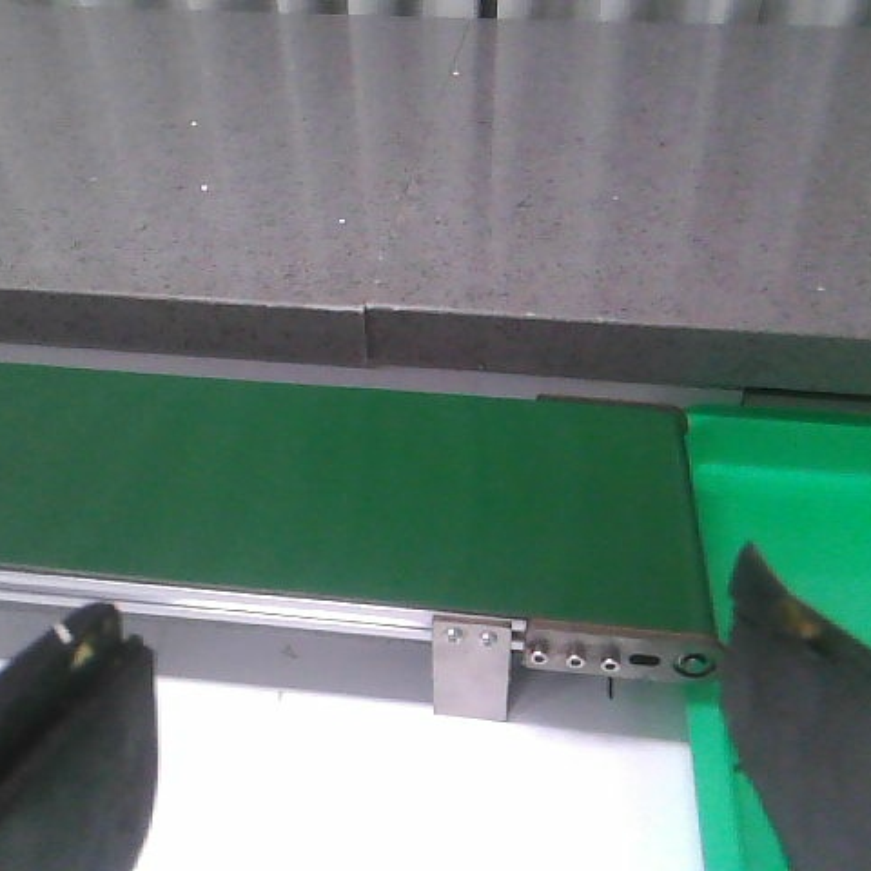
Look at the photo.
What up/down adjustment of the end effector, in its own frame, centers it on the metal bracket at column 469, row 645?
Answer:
155 mm down.
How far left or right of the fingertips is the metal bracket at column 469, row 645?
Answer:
19 mm right.
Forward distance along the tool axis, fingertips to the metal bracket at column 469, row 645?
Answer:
About 224 mm.
